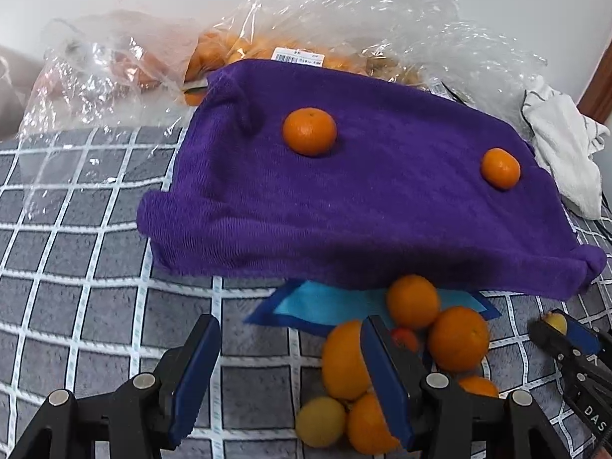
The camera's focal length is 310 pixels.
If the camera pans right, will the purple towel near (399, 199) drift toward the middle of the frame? Yes.
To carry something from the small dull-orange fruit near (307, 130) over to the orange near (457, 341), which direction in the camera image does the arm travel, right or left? Right.
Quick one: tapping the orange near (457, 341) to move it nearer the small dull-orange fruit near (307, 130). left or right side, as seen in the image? Right.
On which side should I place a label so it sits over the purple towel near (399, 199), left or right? Right.
